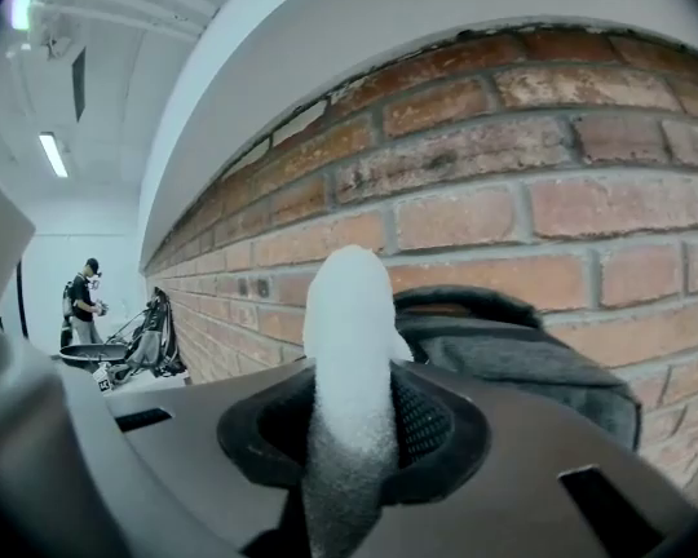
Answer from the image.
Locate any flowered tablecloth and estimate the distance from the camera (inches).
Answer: Can't see any flowered tablecloth.
Locate a backpack and estimate the distance from the camera (inches).
Answer: column 520, row 358, 3 inches
